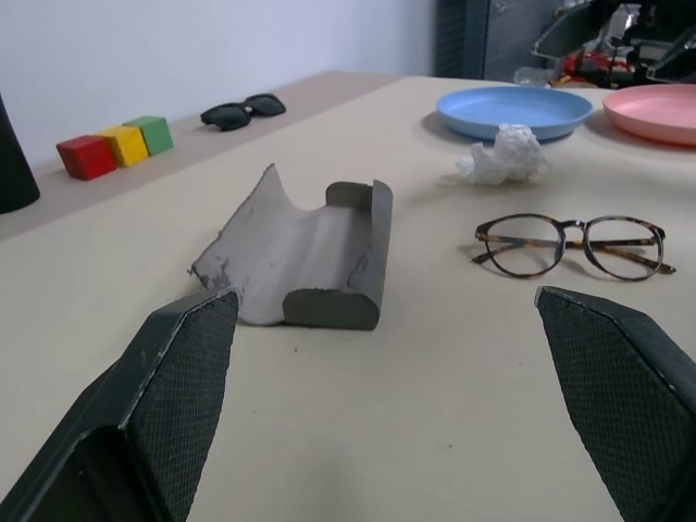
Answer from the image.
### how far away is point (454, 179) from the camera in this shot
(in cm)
Roughly 42 centimeters from the viewpoint.

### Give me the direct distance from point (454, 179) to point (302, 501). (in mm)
Around 329 millimeters, point to point.

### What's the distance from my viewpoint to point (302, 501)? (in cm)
16 centimeters from the camera.

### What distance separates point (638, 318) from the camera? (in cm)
About 7 centimeters.

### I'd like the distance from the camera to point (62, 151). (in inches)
19 inches or so.

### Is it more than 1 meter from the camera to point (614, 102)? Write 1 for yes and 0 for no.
0

